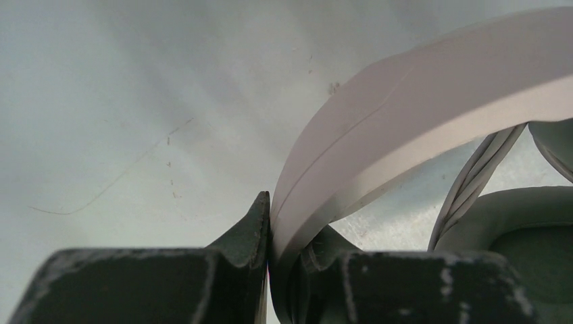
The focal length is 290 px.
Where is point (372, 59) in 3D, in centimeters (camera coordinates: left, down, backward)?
(-6.2, -7.7, -21.5)

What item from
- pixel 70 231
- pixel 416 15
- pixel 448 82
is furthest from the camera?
pixel 70 231

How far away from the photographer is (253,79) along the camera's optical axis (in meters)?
0.22

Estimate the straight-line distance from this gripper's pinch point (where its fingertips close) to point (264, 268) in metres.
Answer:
0.07

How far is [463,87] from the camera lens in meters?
0.06

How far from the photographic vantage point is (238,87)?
220mm

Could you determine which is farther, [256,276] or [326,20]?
[326,20]

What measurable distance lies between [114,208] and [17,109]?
0.342 feet

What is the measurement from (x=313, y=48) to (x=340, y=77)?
30 mm

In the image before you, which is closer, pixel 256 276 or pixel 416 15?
pixel 256 276

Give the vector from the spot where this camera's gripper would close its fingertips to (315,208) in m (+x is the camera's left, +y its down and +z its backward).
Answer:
(-0.009, -0.006, 0.077)

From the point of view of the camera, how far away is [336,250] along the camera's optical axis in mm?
77

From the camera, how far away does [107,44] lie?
0.21m

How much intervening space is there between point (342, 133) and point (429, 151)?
24 mm

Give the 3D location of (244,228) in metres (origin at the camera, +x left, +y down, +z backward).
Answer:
(0.014, 0.021, -0.095)

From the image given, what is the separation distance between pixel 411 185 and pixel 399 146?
0.647 ft

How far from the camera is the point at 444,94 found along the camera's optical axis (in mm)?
62

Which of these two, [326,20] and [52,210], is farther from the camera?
[52,210]

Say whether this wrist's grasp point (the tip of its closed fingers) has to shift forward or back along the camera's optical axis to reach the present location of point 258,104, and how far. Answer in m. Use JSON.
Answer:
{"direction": "forward", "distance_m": 0.074}

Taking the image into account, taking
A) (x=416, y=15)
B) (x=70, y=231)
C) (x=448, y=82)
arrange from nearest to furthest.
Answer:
(x=448, y=82) → (x=416, y=15) → (x=70, y=231)

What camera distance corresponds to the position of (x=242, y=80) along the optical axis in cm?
21.9

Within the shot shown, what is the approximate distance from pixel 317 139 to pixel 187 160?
0.573ft

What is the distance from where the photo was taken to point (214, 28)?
0.687 ft

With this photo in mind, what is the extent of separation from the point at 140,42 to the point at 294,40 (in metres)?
0.11

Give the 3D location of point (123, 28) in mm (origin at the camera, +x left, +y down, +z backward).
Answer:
(120, -98, -209)

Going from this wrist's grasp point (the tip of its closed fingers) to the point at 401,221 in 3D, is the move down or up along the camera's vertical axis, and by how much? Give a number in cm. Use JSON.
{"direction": "down", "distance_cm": 3.3}

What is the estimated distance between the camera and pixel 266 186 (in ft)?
0.79
